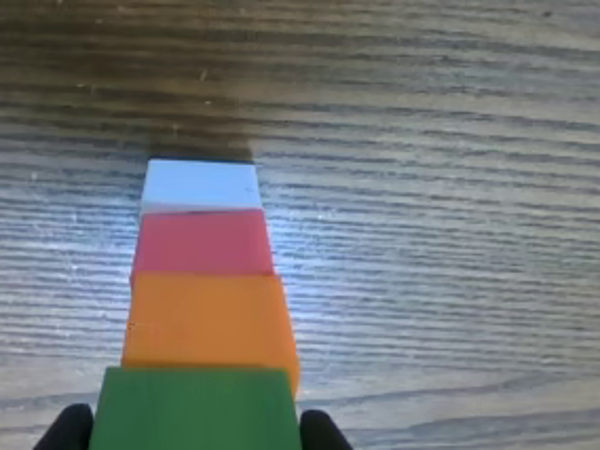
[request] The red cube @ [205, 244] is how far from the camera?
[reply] Approx. 0.131 m.
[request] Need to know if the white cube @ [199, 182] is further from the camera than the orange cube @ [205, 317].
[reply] Yes.
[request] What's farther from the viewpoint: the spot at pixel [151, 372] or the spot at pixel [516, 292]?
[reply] The spot at pixel [516, 292].
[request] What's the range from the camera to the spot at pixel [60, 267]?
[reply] Approx. 0.173 m.
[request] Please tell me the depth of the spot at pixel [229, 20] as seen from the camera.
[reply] Approx. 0.154 m.
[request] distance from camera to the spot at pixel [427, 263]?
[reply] Approx. 0.187 m.
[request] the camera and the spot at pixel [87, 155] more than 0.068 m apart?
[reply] Yes.
